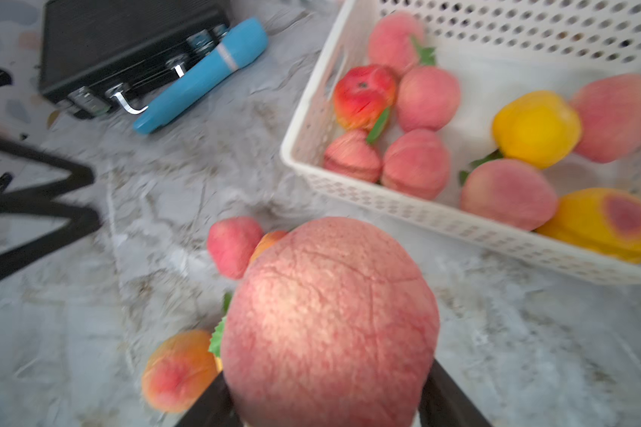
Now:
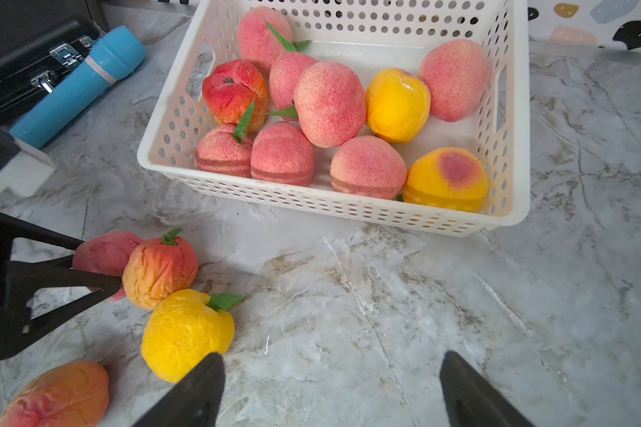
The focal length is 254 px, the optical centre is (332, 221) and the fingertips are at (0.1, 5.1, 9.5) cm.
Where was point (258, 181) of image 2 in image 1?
[394, 192]
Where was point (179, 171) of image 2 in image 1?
[315, 170]
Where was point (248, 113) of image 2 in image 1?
[381, 120]
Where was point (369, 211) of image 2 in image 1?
[505, 241]
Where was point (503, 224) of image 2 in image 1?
out of view
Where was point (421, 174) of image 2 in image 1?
[579, 213]
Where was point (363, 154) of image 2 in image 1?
[517, 181]
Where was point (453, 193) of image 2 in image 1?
[620, 241]
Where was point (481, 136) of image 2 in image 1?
[639, 178]
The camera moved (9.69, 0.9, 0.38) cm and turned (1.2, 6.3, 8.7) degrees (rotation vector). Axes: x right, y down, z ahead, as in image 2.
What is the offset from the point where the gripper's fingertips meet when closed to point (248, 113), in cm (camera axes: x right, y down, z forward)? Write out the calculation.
Match in image 1: (381, 120)
Lens distortion: small
Corrected for the turn = (381, 120) rotated by (-1.2, -6.3, -8.7) degrees = (337, 123)
Parallax in x = 337 − 248 = 89 px
Pixels from centre = 337 − 332 = 5 px
Depth = (focal length × move right − pixels from centre × move ahead) ÷ parallax = (254 × 9.69 − 5 × 0.38) ÷ 89 = (2461.26 − 1.9) ÷ 89 = 2459.36 ÷ 89 = 27.6 cm
Right of the camera ≈ -9.2 cm
Down from the camera ≈ -10.9 cm
Offset = (right, down, depth) − fingertips = (-9.2, -10.9, 27.6) − (0.1, 5.1, 9.5) = (-9.3, -16.0, 18.1) cm
Between the fingers? no
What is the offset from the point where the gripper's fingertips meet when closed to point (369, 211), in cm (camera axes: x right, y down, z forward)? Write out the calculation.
Match in image 1: (505, 241)
Lens distortion: small
Corrected for the turn = (505, 241) rotated by (-1.2, -6.3, -8.7) degrees = (468, 222)
Parallax in x = 468 − 369 = 99 px
Pixels from centre = 468 − 332 = 136 px
Depth = (focal length × move right − pixels from centre × move ahead) ÷ parallax = (254 × 9.69 − 136 × 0.38) ÷ 99 = (2461.26 − 51.68) ÷ 99 = 2409.58 ÷ 99 = 24.3 cm
Right of the camera ≈ 3.5 cm
Down from the camera ≈ -0.8 cm
Offset = (right, down, depth) − fingertips = (3.5, -0.8, 24.3) − (0.1, 5.1, 9.5) = (3.4, -5.9, 14.8) cm
Between the fingers? no
